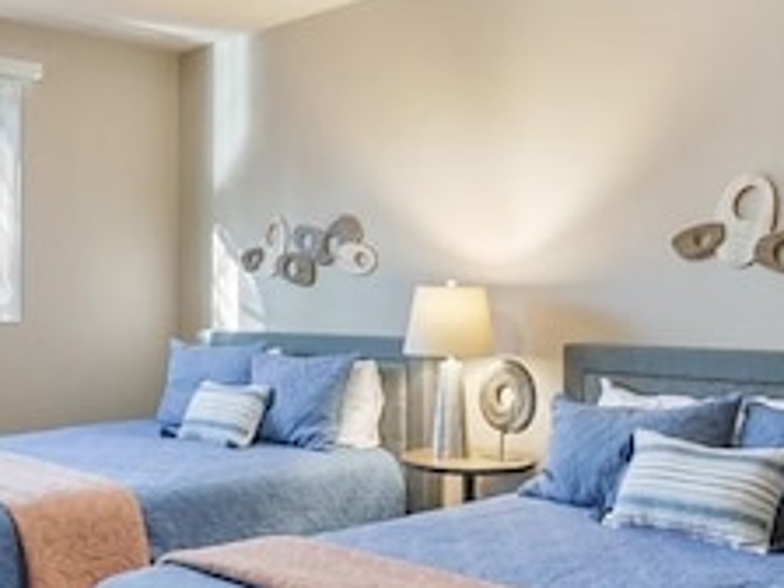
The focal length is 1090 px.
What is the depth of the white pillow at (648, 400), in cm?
347.3
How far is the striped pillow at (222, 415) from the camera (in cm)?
427.0
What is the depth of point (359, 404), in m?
4.33
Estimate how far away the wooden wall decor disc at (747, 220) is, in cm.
341.8
